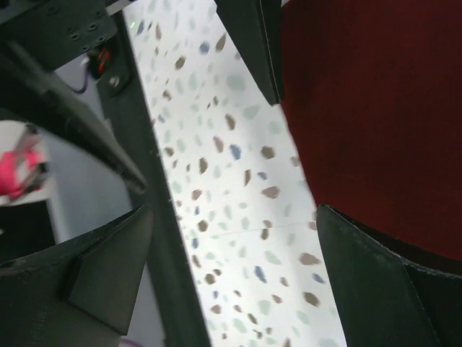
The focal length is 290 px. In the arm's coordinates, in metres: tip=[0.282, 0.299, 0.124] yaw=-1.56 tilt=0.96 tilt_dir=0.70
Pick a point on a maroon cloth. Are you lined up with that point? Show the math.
Maroon cloth: at (372, 68)
Spot straight below the gripper: (328, 180)
Gap right in the image: about 0.028 m
Gap up in the image: about 0.084 m
Image right, in the arm's axes = (cos(yaw), sin(yaw)) = (cos(-1.56), sin(-1.56)) = (0.011, -1.000)
Image up, in the arm's axes = (-sin(yaw), cos(yaw)) = (1.000, 0.011)
Move = gap right * image right + gap up * image up = 0.028 * (0.011, -1.000) + 0.084 * (1.000, 0.011) = (0.084, -0.027) m
Goal = tip + move = (0.282, 0.299) + (0.084, -0.027) = (0.366, 0.272) m
Distance to move = sqrt(0.084^2 + (-0.027)^2) = 0.088 m
Lined up (within 0.02 m)? 0.088 >= 0.02, so no
